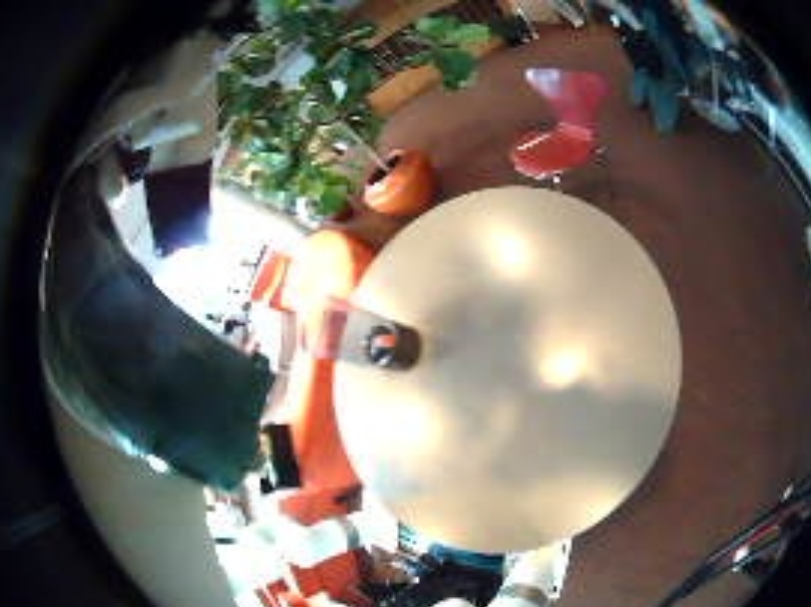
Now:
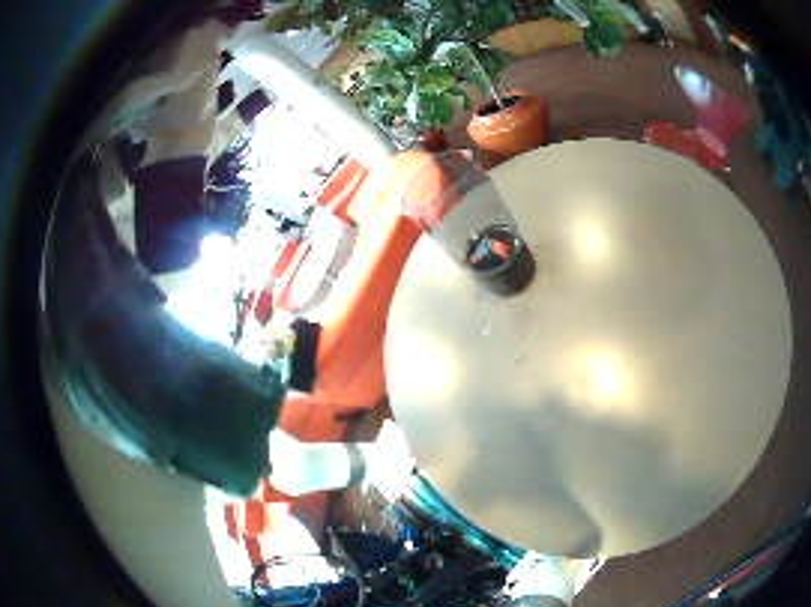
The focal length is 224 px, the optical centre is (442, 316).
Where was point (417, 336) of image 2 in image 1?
[359, 417]
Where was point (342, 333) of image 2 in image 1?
[311, 424]
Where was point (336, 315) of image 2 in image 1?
[300, 408]
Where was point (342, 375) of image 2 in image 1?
[324, 461]
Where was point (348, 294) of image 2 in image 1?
[302, 389]
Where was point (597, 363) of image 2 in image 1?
[483, 402]
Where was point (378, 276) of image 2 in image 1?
[322, 366]
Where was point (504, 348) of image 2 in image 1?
[418, 410]
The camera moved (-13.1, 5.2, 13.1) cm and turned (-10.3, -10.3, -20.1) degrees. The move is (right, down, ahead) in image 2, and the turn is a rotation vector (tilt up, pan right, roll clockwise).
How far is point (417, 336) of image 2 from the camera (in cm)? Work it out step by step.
Match in image 1: (359, 417)
Lens distortion: too large to triangulate
Estimated depth ≈ 52.2 cm
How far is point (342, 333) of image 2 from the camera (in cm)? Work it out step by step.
Match in image 1: (311, 424)
Lens distortion: too large to triangulate
Estimated depth ≈ 100.0 cm
